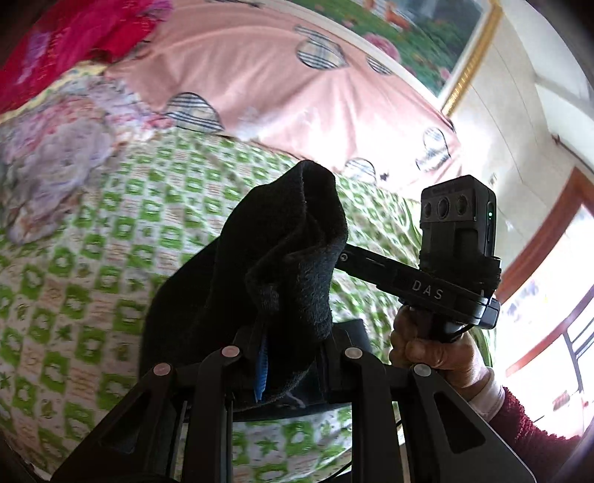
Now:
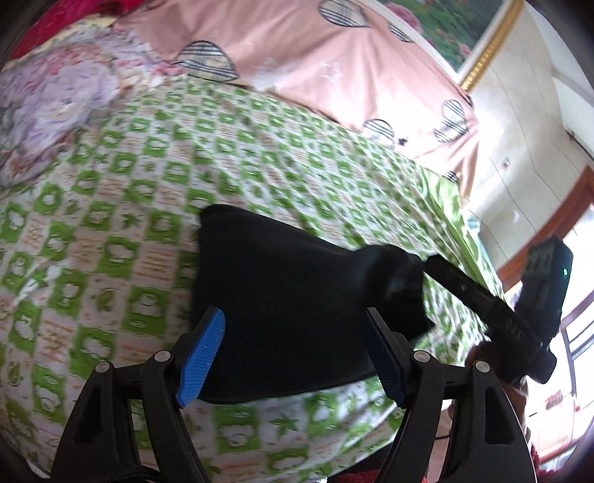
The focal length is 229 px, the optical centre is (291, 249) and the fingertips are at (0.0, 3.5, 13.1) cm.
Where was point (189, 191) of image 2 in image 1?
[182, 255]
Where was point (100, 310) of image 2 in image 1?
[118, 360]
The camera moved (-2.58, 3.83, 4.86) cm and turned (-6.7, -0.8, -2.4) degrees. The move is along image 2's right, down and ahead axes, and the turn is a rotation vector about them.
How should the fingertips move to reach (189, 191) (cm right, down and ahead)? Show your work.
Same point in image 1: (182, 255)
Lens distortion: too large to triangulate
Depth ≈ 25.8 cm
Right of the camera ≈ -12.8 cm
Down from the camera ≈ -7.2 cm
From the fingertips = (right, down, depth) - fingertips = (-12.8, -7.2, 25.8) - (0.0, 3.5, 13.1) = (-12.8, -10.7, 12.7) cm
Would closing now pinch that exact spot? no
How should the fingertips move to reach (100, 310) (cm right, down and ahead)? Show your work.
Same point in image 1: (118, 360)
Lens distortion: too large to triangulate
Depth ≈ 13.3 cm
Right of the camera ≈ -15.7 cm
Down from the camera ≈ 5.0 cm
From the fingertips = (right, down, depth) - fingertips = (-15.7, 5.0, 13.3) - (0.0, 3.5, 13.1) = (-15.7, 1.5, 0.2) cm
Would closing now pinch that exact spot? no
